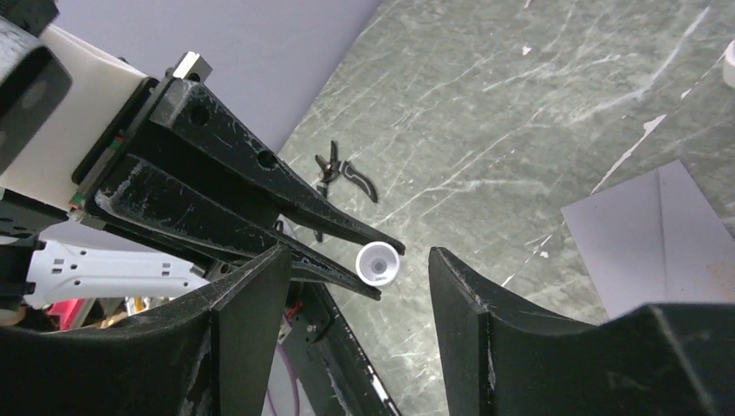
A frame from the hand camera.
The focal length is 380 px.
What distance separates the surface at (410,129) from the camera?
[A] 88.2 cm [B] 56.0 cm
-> B
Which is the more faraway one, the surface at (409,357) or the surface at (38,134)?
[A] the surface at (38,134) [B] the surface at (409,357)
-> B
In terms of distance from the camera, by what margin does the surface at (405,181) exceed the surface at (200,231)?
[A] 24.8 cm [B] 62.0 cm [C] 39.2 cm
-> C
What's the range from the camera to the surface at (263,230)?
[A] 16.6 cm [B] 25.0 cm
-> A
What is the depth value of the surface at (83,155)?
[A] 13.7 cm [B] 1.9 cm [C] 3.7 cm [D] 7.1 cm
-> A
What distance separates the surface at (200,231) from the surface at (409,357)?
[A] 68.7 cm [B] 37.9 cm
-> B
